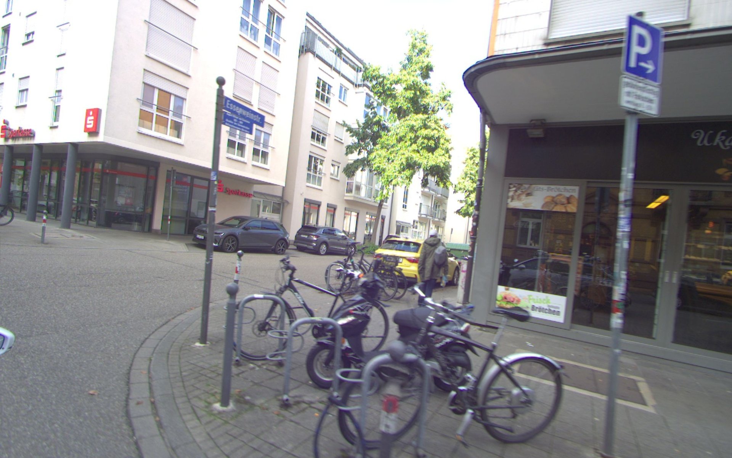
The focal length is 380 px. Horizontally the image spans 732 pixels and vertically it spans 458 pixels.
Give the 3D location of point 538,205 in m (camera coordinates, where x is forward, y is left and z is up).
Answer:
(6.23, -2.84, 0.55)

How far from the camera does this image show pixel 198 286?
7.61 m

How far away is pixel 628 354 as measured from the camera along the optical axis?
553 centimetres

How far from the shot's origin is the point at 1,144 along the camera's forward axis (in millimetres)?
17714

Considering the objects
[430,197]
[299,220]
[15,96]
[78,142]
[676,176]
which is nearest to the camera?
[676,176]

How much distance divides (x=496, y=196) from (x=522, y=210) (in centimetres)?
51

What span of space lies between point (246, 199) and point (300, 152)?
4962 millimetres

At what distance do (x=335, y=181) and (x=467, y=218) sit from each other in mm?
32040

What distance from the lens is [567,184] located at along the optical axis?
19.8 feet

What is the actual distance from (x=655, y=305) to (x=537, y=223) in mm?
2408

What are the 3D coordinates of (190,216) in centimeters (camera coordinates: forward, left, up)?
(1904, 897, 111)

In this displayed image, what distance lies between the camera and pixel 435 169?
25.5m

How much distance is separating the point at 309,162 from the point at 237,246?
35.3ft

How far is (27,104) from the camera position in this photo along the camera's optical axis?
1646 centimetres

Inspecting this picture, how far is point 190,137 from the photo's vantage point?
15.8 meters

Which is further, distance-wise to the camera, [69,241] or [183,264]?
[69,241]

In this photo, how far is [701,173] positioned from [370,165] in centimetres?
2248

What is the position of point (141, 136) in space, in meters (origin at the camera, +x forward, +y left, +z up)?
(14.15, 8.51, 3.73)

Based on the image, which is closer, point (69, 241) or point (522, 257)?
point (522, 257)

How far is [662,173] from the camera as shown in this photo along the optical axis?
213 inches

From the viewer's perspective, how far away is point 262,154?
1975 centimetres

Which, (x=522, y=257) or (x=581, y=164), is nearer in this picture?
(x=581, y=164)

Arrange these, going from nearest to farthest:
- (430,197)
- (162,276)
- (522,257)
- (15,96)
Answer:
1. (522,257)
2. (162,276)
3. (15,96)
4. (430,197)
